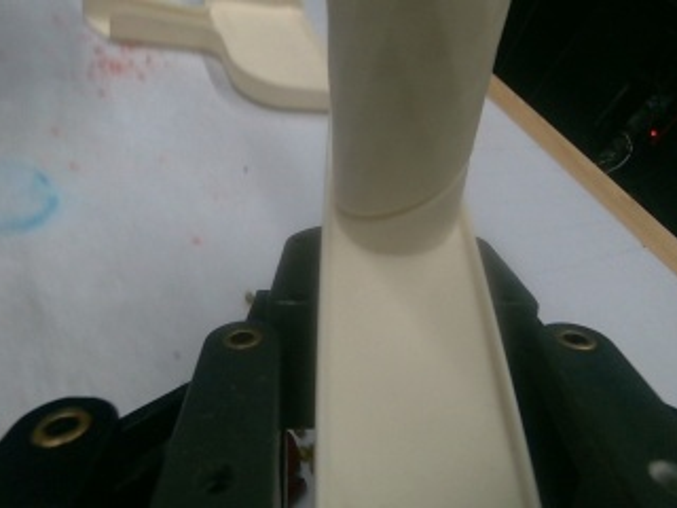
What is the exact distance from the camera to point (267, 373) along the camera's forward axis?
0.213 ft

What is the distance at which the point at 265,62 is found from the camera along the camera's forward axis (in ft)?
1.145

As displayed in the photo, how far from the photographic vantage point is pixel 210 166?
252 millimetres

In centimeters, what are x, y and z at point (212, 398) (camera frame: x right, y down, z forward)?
(-1.6, 1.9, 6.0)

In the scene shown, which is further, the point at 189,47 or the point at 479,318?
the point at 189,47

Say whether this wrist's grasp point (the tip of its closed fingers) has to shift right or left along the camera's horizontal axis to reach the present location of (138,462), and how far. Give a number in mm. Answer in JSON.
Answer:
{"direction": "left", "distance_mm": 39}

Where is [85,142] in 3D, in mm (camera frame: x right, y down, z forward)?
(-129, -57, 236)

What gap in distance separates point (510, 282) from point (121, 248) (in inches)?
6.63

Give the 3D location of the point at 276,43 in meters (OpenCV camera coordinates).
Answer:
(-0.051, -0.172, 0.376)

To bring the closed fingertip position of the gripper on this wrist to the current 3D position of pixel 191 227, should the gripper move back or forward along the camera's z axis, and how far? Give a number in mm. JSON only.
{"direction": "forward", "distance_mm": 106}

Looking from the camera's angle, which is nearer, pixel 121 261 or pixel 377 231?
pixel 377 231

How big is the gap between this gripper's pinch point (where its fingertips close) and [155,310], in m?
0.110

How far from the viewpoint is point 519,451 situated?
0.062 metres

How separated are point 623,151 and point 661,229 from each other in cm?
148.5

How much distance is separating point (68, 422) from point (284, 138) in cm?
24.9

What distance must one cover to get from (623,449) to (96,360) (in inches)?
6.40

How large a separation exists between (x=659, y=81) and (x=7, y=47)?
1756mm

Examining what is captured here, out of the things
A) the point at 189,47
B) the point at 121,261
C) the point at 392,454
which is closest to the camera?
the point at 392,454

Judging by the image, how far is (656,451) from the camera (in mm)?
51

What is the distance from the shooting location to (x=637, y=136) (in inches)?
62.98

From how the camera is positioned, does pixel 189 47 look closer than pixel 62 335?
No

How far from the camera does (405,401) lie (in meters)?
0.069

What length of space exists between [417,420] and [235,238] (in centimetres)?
17.0

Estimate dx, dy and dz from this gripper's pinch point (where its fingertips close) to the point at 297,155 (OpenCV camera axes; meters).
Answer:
(-0.036, -0.067, 0.170)

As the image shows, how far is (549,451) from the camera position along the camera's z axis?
6.4cm

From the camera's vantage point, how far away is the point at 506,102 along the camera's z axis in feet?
1.594

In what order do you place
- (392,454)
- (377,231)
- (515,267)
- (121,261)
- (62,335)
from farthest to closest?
(515,267) > (121,261) > (62,335) > (377,231) > (392,454)
